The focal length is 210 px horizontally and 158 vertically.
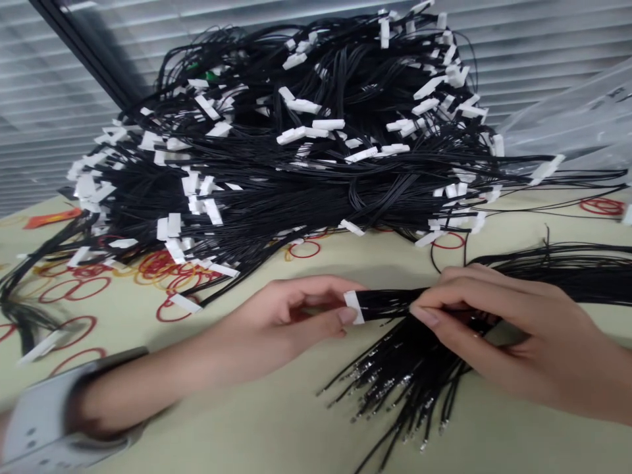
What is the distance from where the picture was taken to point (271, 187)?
0.781 feet

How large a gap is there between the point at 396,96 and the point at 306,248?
248 millimetres

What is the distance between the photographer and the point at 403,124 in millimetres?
216

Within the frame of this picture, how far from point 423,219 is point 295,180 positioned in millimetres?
158

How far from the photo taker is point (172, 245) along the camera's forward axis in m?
0.211

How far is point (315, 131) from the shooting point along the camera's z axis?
0.207m

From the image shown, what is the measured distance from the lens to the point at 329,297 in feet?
0.552

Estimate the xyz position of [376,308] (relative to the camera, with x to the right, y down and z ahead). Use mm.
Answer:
(45, 70, 150)

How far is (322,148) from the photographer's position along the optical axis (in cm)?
21.6

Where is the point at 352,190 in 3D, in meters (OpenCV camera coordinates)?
(0.042, -0.070, 0.233)

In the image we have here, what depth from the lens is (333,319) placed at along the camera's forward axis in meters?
0.133

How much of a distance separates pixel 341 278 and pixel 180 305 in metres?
0.158

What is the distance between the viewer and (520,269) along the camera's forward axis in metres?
0.178

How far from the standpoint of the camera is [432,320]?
0.374 ft

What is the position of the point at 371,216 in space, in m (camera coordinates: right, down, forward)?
(0.064, -0.031, 0.230)
